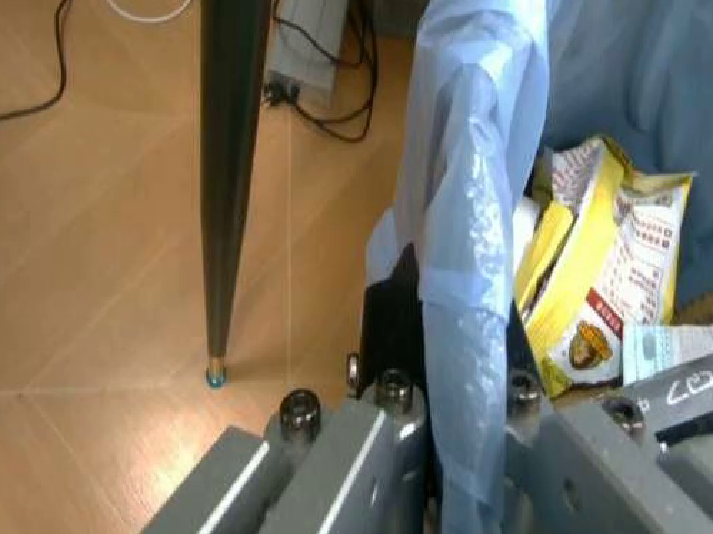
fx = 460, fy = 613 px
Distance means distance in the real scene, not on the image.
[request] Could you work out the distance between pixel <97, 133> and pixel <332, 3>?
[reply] 0.49 metres.
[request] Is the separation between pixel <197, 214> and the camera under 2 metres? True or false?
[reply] True.
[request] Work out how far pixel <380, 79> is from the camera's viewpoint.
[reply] 1.01 metres.
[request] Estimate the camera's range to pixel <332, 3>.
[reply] 0.98 metres.
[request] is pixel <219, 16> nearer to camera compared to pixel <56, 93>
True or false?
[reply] True.
